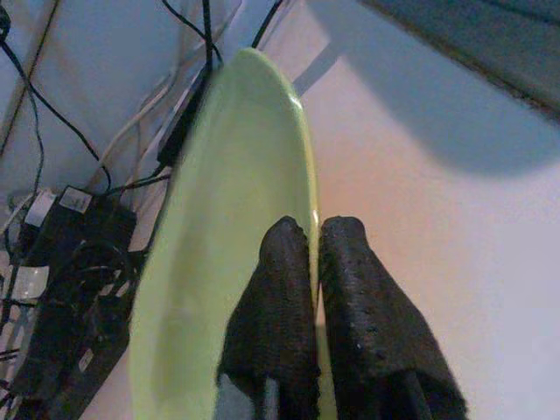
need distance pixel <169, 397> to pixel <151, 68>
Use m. Straight line: 0.376 m.
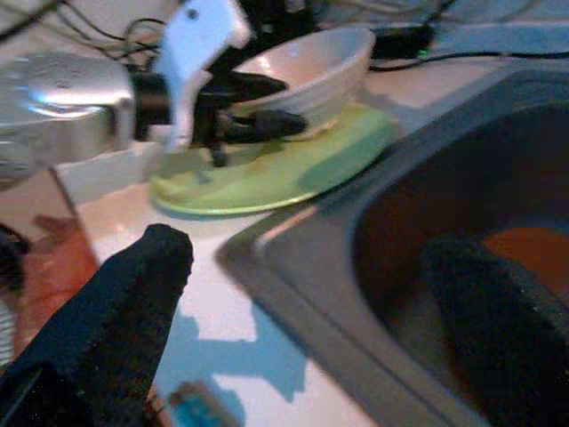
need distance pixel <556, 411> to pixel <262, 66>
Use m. Straight line: 0.377 m.
